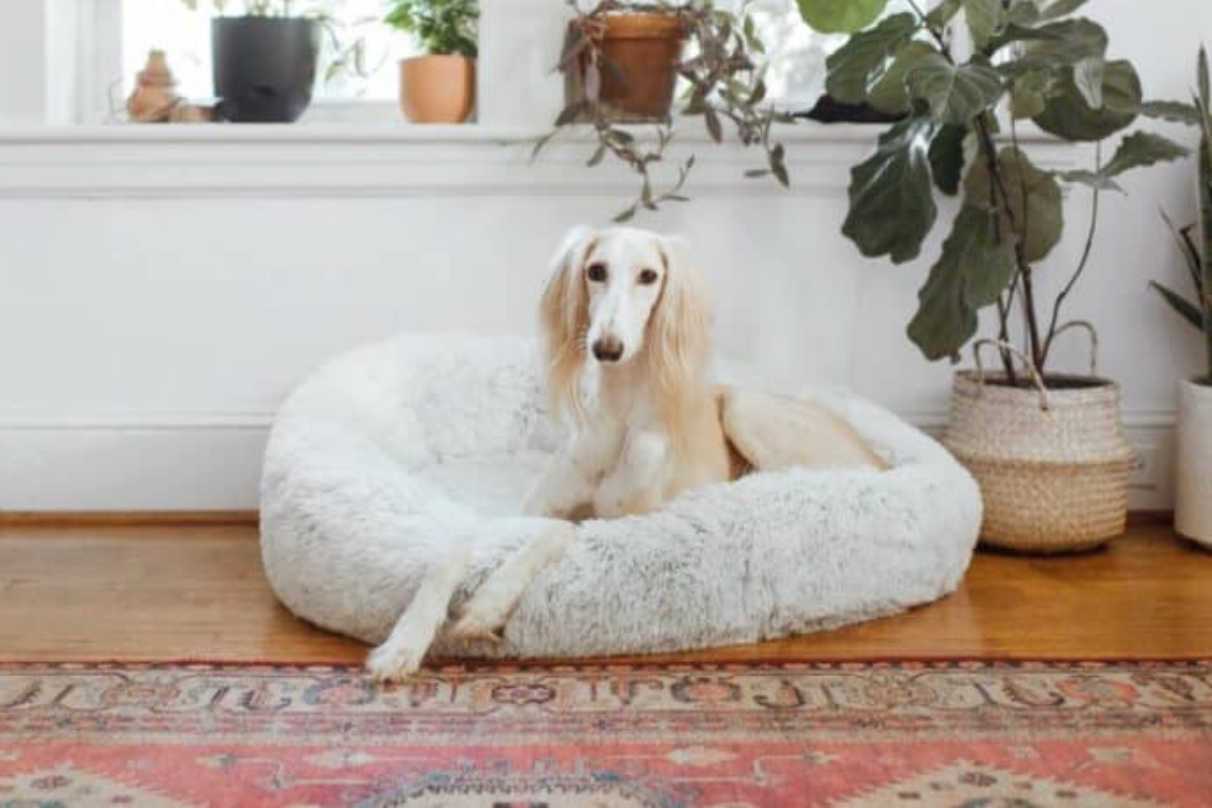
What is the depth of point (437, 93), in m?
3.055
